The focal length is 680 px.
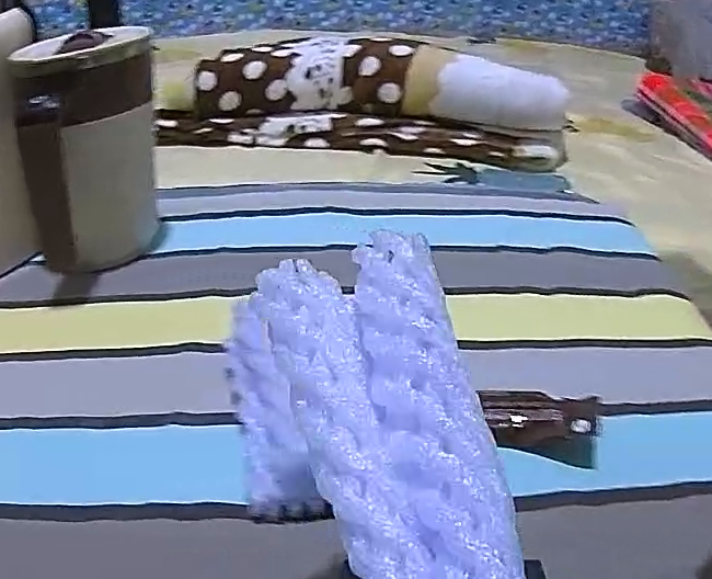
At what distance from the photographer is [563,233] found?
436 millimetres

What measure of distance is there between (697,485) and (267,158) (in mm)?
628

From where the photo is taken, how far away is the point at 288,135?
79.8cm

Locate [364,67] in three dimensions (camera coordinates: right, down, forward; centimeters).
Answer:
(0.4, -26.5, 77.3)

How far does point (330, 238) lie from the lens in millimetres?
419

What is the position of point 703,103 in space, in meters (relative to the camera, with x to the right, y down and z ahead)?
(0.535, -0.317, 0.944)

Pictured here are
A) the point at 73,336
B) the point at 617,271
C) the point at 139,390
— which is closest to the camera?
the point at 139,390

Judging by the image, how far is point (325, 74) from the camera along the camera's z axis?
0.78 m

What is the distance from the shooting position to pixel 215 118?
2.617ft

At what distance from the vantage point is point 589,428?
0.25 metres

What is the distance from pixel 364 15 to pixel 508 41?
323 mm

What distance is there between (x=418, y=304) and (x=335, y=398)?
0.090ft

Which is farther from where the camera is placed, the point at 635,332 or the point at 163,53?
the point at 163,53

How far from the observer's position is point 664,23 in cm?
132.3

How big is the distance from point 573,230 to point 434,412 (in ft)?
1.16

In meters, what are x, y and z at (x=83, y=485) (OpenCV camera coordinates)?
(-0.109, 0.072, 0.242)

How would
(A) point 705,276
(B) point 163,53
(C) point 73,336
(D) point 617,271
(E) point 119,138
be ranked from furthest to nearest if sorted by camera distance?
(B) point 163,53 > (A) point 705,276 > (D) point 617,271 > (E) point 119,138 > (C) point 73,336

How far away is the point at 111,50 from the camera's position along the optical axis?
338 millimetres

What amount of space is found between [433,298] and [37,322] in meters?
0.28

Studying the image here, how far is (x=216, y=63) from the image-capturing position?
0.79 metres

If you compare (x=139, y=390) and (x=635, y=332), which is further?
(x=635, y=332)

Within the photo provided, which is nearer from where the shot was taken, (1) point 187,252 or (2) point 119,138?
(2) point 119,138

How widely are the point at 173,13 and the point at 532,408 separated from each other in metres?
1.35
